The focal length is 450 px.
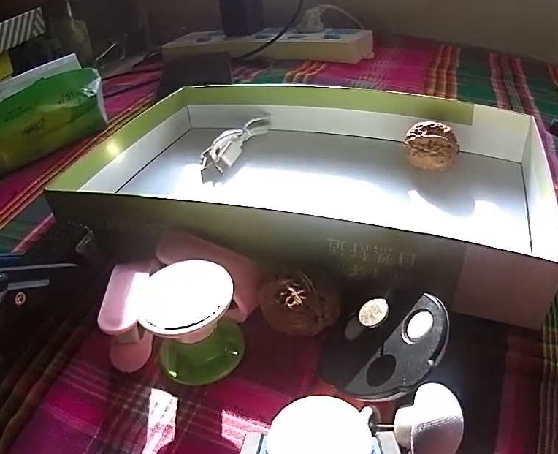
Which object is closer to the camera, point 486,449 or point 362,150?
point 486,449

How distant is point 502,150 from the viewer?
258 millimetres

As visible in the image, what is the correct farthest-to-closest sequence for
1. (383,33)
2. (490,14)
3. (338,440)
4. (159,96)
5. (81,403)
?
(383,33) → (490,14) → (159,96) → (81,403) → (338,440)

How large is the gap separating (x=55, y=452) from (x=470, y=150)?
0.904 feet

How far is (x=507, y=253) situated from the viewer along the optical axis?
0.14 meters

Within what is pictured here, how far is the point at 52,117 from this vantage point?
345 millimetres

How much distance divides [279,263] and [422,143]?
0.385ft

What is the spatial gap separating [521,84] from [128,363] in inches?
17.58

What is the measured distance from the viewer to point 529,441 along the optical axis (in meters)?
0.12

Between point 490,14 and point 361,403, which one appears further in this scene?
point 490,14

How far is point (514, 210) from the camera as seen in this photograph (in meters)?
0.22

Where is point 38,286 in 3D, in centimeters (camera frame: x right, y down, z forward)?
(-9.2, 1.8, 15.3)

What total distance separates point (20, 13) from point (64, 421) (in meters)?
0.60

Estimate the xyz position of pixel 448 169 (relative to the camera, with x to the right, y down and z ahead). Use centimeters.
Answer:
(9.8, -3.7, 25.3)

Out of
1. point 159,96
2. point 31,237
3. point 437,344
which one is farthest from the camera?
point 159,96

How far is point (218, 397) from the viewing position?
0.15m

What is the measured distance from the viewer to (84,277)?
183 millimetres

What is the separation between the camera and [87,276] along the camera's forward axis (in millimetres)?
186

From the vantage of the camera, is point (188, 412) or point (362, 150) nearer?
point (188, 412)

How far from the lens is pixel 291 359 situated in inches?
6.19

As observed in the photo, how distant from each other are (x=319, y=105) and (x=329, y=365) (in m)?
0.19

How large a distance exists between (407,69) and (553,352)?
0.36 m

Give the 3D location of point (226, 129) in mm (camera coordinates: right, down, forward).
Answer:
(-39, -73, 327)
